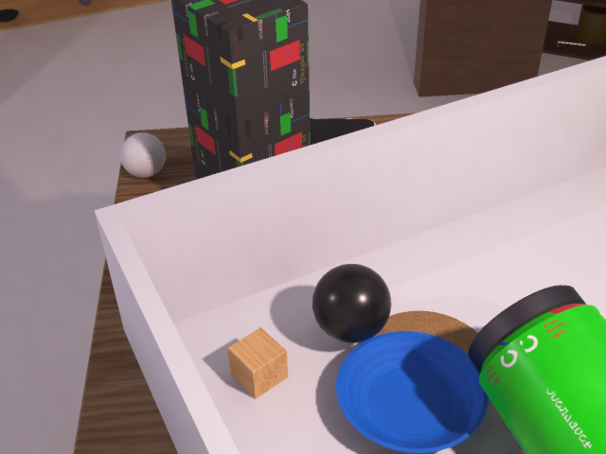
What is the depth value of the box at 243,79? Tell me briefly.
Answer:
Approximately 57.1 cm.
am i right that the bowl at 411,392 is further from camera than the spot at pixel 157,78
True or false?
Answer:
false
distance from camera to the ball at 143,155? Tell me briefly.
Answer:
About 72.4 cm from the camera.
I'd like to know which is nearer the camera: the spot at pixel 255,338 or the spot at pixel 423,72. Tell me briefly.
Answer:
The spot at pixel 255,338.
I'm trying to figure out if the spot at pixel 201,91 or the spot at pixel 7,422 is closer to the camera. Which? Tell me briefly.
Answer:
Going with the spot at pixel 201,91.
In the actual world, the box at 243,79 is how far from the bowl at 411,392? Tell me briefly.
Answer:
approx 25.4 cm
Need depth of the spot at pixel 526,15 from the camera. Tell me briefly.
Answer:
Estimated at 189.2 cm.
Distance of the spot at pixel 400,105 from the lens? Tell me briefly.
Answer:
Estimated at 199.2 cm.
